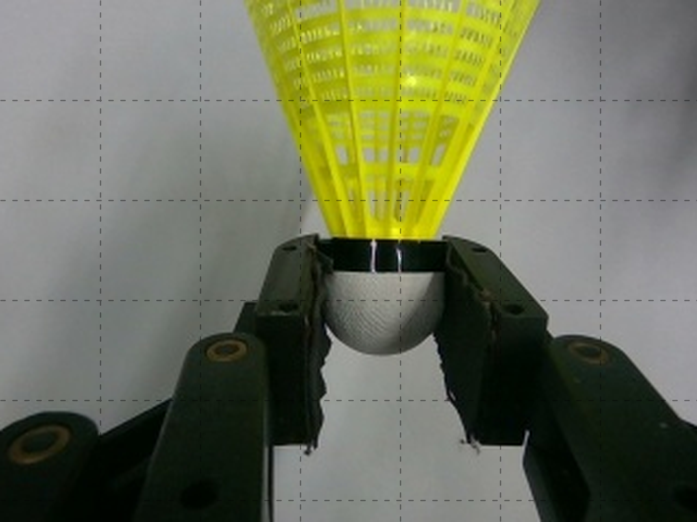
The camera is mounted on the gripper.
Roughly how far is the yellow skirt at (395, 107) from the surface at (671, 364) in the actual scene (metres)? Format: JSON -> {"value_m": 0.181}
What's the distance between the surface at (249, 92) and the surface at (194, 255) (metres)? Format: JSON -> {"value_m": 0.067}
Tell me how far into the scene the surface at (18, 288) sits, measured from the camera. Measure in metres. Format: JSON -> {"value_m": 0.160}
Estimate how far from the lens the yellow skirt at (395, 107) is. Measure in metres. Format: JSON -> {"value_m": 0.071}
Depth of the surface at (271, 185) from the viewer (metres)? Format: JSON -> {"value_m": 0.178}
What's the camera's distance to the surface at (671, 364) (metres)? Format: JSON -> {"value_m": 0.189}
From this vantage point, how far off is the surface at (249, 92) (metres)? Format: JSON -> {"value_m": 0.183}
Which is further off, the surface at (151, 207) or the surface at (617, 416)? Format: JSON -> {"value": "surface at (151, 207)"}
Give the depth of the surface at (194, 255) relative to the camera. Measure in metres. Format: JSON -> {"value_m": 0.170}
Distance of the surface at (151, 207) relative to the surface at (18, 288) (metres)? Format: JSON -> {"value_m": 0.053}
